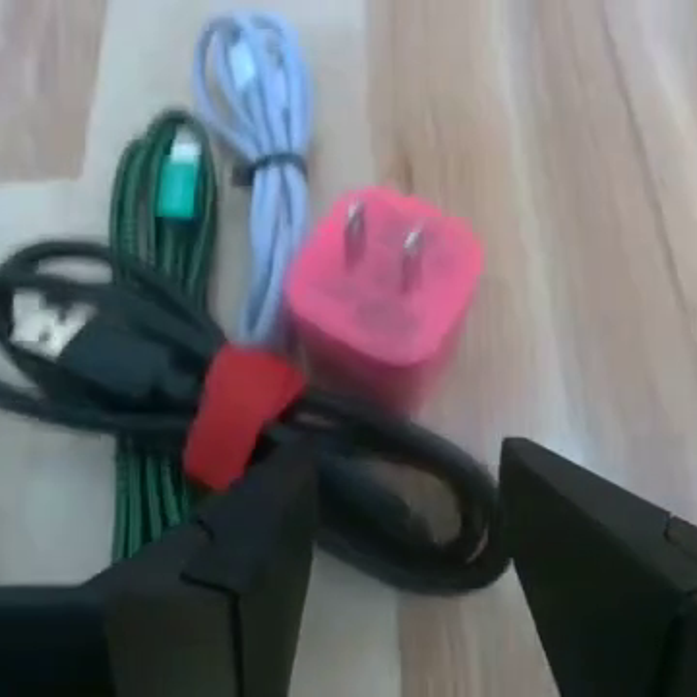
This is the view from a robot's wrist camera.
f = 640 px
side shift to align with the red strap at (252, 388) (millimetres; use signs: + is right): -31
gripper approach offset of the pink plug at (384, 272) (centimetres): 3
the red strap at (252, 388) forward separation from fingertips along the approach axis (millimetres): 21
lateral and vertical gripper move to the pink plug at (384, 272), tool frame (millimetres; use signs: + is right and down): -4, -26
